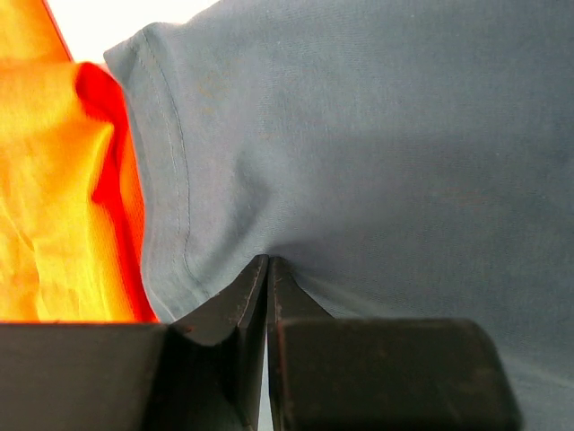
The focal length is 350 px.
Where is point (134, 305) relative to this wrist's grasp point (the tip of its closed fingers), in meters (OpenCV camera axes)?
(-0.066, 0.024, 0.018)

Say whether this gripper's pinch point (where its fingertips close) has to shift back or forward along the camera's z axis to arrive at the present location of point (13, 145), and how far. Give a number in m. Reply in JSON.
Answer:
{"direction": "forward", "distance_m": 0.021}

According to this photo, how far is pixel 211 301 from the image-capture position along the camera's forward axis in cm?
9.3

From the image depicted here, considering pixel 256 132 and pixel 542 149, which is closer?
pixel 542 149

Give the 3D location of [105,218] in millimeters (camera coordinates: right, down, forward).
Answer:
(-79, -1, 155)

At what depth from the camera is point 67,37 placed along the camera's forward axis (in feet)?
0.535

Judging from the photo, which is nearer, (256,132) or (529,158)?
(529,158)

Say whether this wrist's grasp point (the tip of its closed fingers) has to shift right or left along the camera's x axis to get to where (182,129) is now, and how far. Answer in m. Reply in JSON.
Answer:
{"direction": "left", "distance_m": 0.036}

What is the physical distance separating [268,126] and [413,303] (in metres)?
0.079

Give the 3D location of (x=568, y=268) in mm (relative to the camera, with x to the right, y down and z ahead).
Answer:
(79, 13, 96)

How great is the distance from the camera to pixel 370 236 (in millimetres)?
118

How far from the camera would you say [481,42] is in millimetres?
91

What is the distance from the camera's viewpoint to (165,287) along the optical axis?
16.2 cm

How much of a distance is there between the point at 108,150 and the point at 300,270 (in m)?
0.099

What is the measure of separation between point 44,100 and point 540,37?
17.5 cm

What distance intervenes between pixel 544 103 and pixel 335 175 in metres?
0.059

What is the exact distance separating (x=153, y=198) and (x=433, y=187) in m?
0.115

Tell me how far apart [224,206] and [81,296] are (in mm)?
111

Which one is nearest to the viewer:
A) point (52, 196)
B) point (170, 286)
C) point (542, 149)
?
point (542, 149)

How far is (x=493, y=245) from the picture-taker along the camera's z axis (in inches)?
4.09

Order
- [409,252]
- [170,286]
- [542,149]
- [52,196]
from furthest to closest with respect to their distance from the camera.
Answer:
[52,196] > [170,286] > [409,252] > [542,149]

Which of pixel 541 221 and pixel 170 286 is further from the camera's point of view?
pixel 170 286

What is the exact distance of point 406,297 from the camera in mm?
120

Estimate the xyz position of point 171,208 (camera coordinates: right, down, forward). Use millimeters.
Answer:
(-49, -5, 154)

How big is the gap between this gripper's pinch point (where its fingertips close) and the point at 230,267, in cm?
1.7

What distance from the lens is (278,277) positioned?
0.367ft

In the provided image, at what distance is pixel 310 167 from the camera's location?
0.120 m
